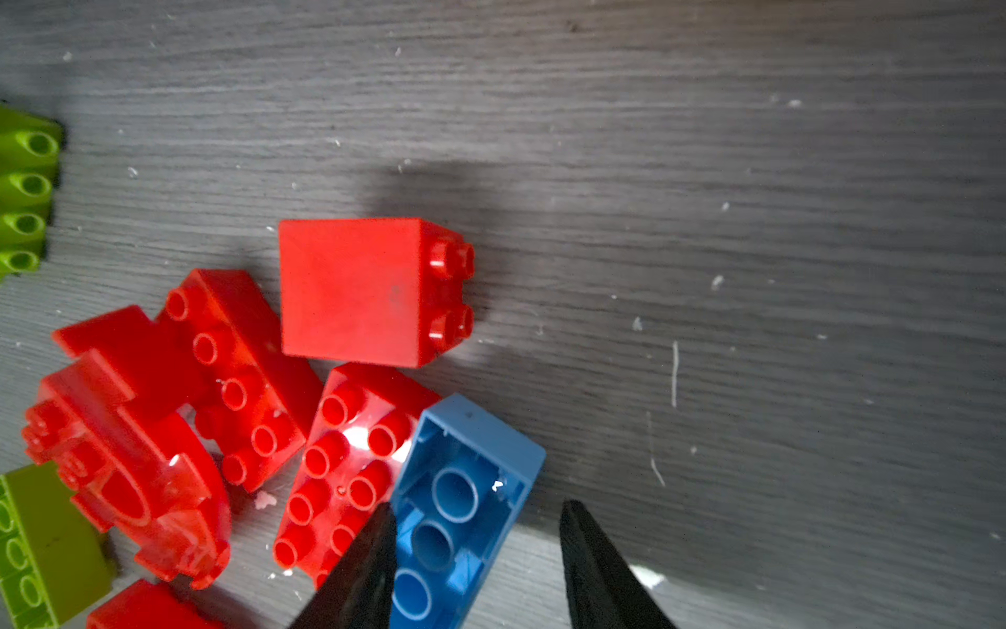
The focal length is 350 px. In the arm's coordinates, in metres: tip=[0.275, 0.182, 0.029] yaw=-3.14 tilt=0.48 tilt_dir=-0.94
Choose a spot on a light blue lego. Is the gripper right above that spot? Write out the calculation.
Light blue lego: pixel (469, 473)
Where the gripper would land: (489, 517)
Error right in the image ~ -0.003 m
Error up in the image ~ 0.014 m
Image right, in the arm's axes = (cos(yaw), sin(yaw)) = (cos(-3.14), sin(-3.14)) = (-1.000, -0.002)
Image up, in the arm's axes = (-sin(yaw), cos(yaw)) = (0.002, -1.000)
Move = error right * image right + error up * image up = -0.003 * (-1.000, -0.002) + 0.014 * (0.002, -1.000) = (0.003, -0.014) m
Goal = tip + move = (0.275, 0.182) + (0.003, -0.014) = (0.278, 0.168) m
Length of the move = sqrt(0.003**2 + (-0.014)**2) = 0.014 m
Lined up (within 0.02 m)? 0.014 < 0.02, so yes
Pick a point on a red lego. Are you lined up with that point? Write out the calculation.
Red lego: pixel (372, 276)
Where the gripper would land: (489, 517)
Error right in the image ~ -0.022 m
Error up in the image ~ 0.059 m
Image right, in the arm's axes = (cos(yaw), sin(yaw)) = (cos(-3.14), sin(-3.14)) = (-1.000, -0.002)
Image up, in the arm's axes = (-sin(yaw), cos(yaw)) = (0.002, -1.000)
Move = error right * image right + error up * image up = -0.022 * (-1.000, -0.002) + 0.059 * (0.002, -1.000) = (0.022, -0.059) m
Goal = tip + move = (0.275, 0.182) + (0.022, -0.059) = (0.297, 0.123) m
Length of the move = sqrt(0.022**2 + (-0.059)**2) = 0.063 m
Lined up (within 0.02 m)? 0.063 >= 0.02, so no
